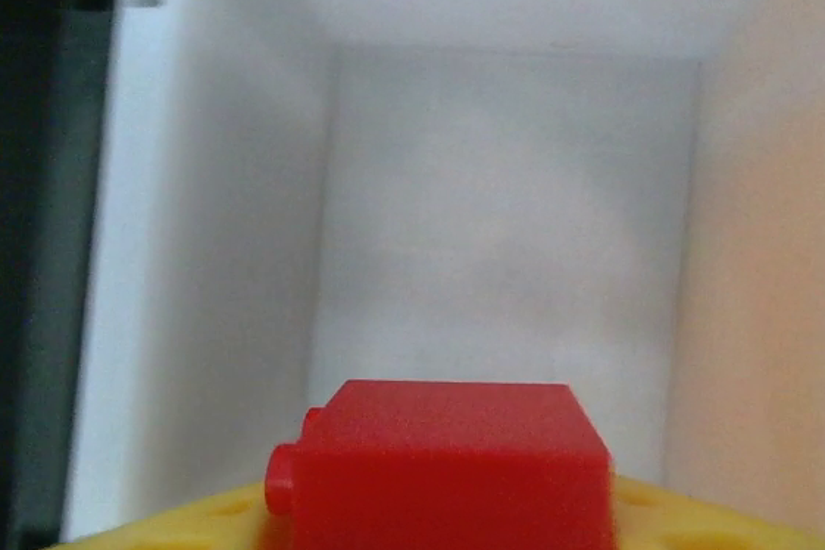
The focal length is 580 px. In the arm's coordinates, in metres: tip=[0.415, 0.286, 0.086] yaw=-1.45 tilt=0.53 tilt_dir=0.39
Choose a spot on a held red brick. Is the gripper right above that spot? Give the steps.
Held red brick: pixel (440, 512)
Where the gripper would land: (434, 501)
Error right in the image ≈ 0.005 m
Error up in the image ≈ 0.006 m
Image right, in the arm's axes = (cos(yaw), sin(yaw)) = (cos(-1.45), sin(-1.45)) = (0.121, -0.993)
Image up, in the arm's axes = (-sin(yaw), cos(yaw)) = (0.993, 0.121)
Move = error right × image right + error up × image up = 0.005 × (0.121, -0.993) + 0.006 × (0.993, 0.121) = (0.007, -0.004) m
New position = tip + move = (0.415, 0.286) + (0.007, -0.004) = (0.422, 0.282) m
Length of the move = √(0.007² + (-0.004)²) = 0.008 m
Lined up (within 0.02 m)? 0.008 < 0.02, so yes
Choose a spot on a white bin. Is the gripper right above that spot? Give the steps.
White bin: pixel (500, 224)
Where the gripper would land: (434, 501)
Error right in the image ≈ 0.010 m
Error up in the image ≈ 0.055 m
Image right, in the arm's axes = (cos(yaw), sin(yaw)) = (cos(-1.45), sin(-1.45)) = (0.121, -0.993)
Image up, in the arm's axes = (-sin(yaw), cos(yaw)) = (0.993, 0.121)
Move = error right × image right + error up × image up = 0.010 × (0.121, -0.993) + 0.055 × (0.993, 0.121) = (0.056, -0.003) m
New position = tip + move = (0.415, 0.286) + (0.056, -0.003) = (0.471, 0.283) m
Length of the move = √(0.056² + (-0.003)²) = 0.056 m
Lined up (within 0.02 m)? 0.056 ≥ 0.02, so no
